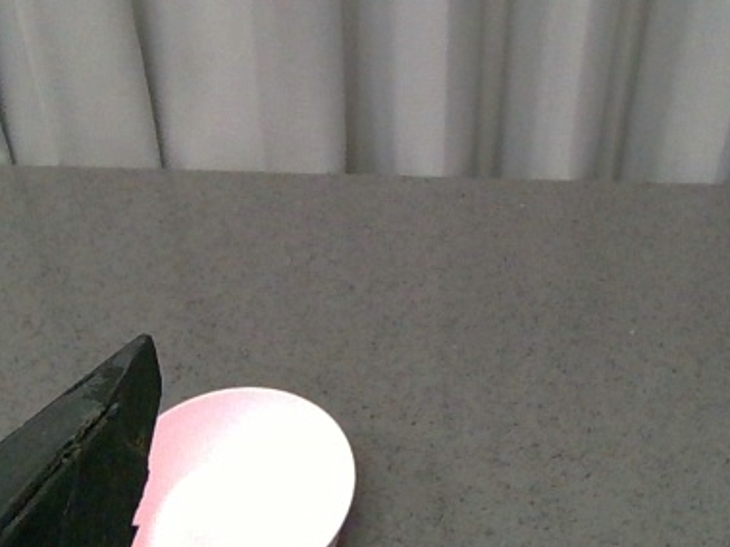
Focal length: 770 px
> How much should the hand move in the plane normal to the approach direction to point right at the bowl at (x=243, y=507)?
8.9 cm left; 28.3 cm down
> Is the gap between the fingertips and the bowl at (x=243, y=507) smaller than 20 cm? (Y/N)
N
